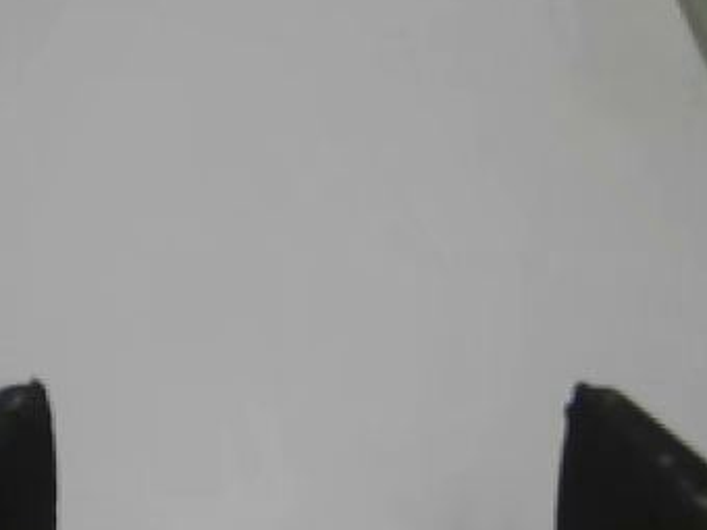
Of pixel (315,483) and pixel (670,213), which has the smaller depth? -> Pixel (315,483) is in front.
Which is the more faraway one, pixel (323,254) or pixel (213,3)? -> Pixel (213,3), by depth.
How far away does pixel (354,287) sit from the point where this was shot? -> I'd say 417 mm.
